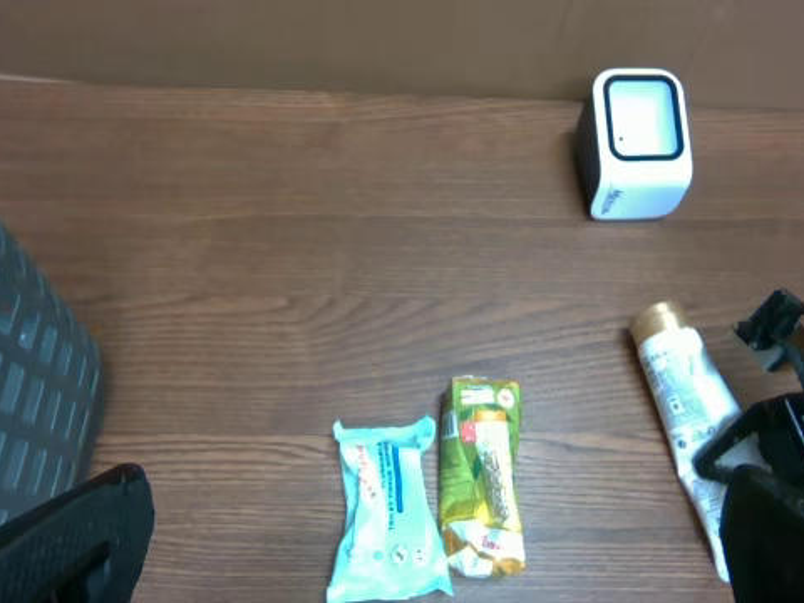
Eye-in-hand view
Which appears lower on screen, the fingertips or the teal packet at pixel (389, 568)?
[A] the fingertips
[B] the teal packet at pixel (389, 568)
[B] the teal packet at pixel (389, 568)
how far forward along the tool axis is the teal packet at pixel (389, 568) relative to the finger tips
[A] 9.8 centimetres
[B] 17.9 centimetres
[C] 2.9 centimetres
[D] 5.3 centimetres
[B] 17.9 centimetres
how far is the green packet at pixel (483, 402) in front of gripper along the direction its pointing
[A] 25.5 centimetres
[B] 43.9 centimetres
[A] 25.5 centimetres
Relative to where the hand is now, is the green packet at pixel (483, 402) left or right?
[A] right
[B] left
[A] right
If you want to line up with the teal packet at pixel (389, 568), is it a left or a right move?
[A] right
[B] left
[B] left
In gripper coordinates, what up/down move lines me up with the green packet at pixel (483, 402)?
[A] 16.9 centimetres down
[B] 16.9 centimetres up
[A] 16.9 centimetres down
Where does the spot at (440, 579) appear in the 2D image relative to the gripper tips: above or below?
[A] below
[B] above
[A] below
